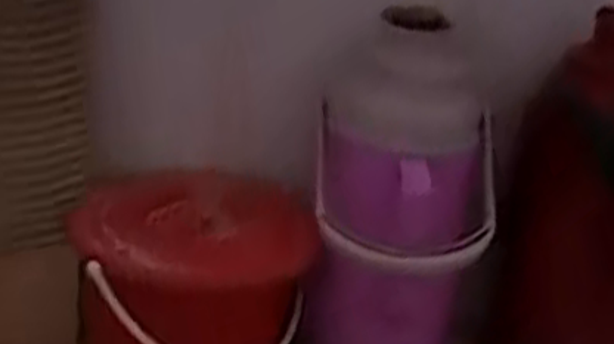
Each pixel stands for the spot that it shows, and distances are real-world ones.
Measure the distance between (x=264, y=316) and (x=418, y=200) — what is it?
21.9cm

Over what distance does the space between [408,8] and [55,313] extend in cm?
59.0

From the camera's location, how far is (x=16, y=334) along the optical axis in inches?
48.87

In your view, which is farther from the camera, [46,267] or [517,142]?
[46,267]

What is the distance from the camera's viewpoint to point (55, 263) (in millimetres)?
1114

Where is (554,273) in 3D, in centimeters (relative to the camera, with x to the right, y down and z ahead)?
(24.2, 10.0, 101.0)

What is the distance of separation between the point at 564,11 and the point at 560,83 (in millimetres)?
67

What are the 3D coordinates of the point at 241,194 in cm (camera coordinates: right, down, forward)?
(-6.3, 2.1, 99.7)

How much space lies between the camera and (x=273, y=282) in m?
0.997

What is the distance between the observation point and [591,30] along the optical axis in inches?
37.93

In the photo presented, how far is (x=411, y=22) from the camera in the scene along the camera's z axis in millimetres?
877

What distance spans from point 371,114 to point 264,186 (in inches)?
5.84

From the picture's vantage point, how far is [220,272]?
0.950 meters

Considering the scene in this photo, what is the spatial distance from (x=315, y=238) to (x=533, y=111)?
0.242m

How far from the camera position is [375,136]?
0.935 m

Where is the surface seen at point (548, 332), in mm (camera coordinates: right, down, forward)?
(239, 159, 1022)

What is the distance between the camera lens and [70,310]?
122.8cm

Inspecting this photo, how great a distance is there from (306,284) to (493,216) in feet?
0.640

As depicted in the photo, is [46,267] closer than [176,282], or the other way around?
[176,282]

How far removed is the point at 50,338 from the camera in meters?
1.270

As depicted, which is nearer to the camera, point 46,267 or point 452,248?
point 452,248
